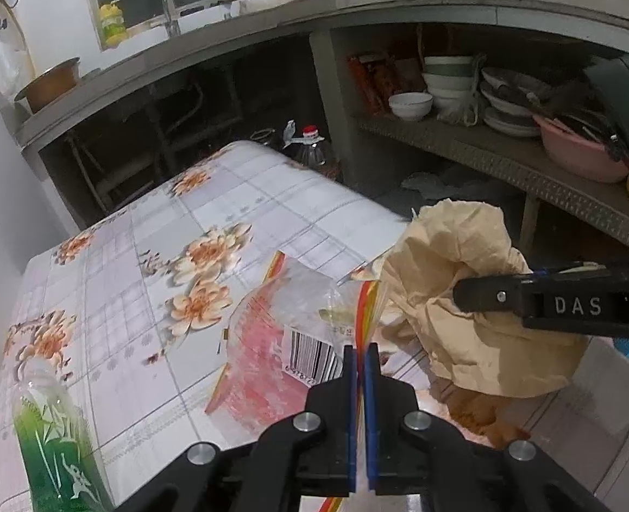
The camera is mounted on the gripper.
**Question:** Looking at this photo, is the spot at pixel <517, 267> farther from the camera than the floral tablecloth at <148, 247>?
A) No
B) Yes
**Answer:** A) No

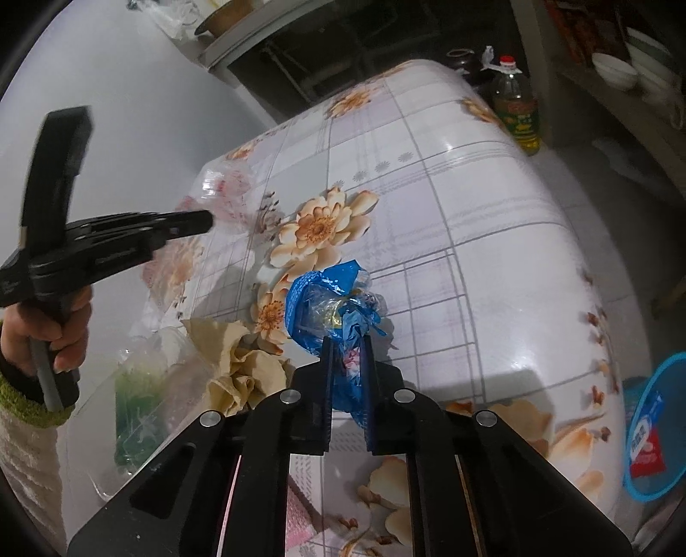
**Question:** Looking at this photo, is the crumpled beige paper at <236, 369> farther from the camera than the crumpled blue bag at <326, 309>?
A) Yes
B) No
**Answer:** A) Yes

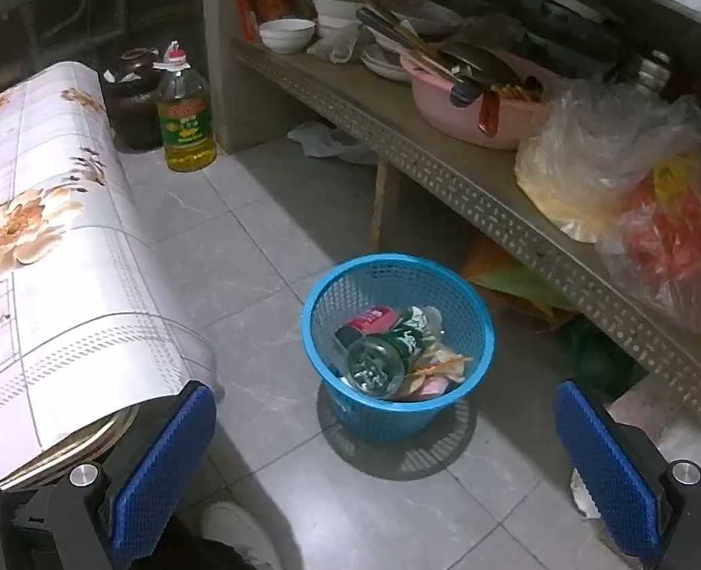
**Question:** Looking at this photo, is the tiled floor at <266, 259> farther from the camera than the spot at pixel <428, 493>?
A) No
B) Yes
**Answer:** B) Yes

